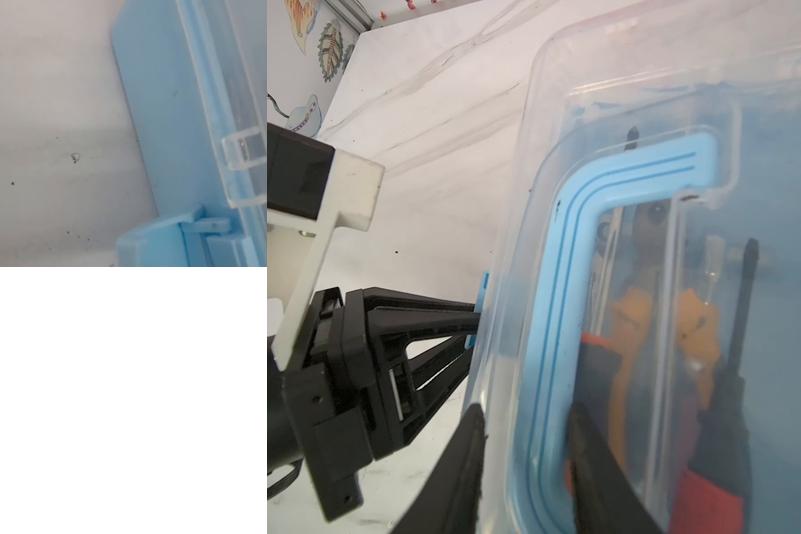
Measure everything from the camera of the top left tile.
larger camera distance point column 231, row 29 or point column 41, row 200: point column 41, row 200
deeper of point column 231, row 248 and point column 101, row 157: point column 101, row 157
point column 231, row 29 ↔ point column 231, row 248 distance (mm): 64
